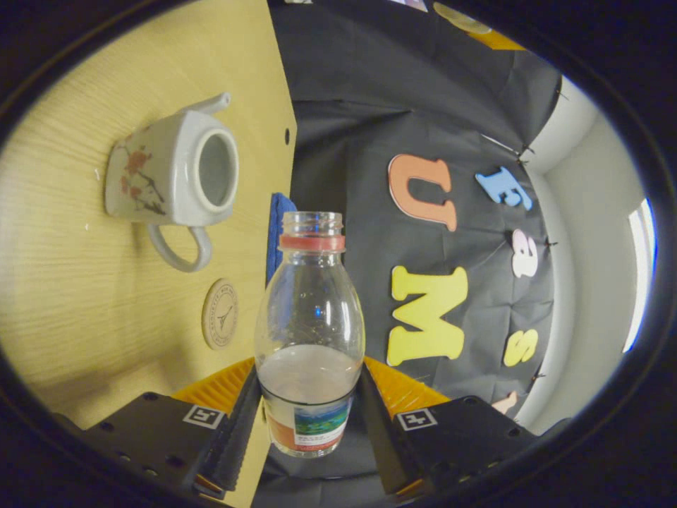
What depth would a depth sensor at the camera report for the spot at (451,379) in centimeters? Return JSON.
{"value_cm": 66.1}

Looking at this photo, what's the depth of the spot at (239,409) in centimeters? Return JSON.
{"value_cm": 6.9}

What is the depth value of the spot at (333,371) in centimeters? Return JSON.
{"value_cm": 10.0}

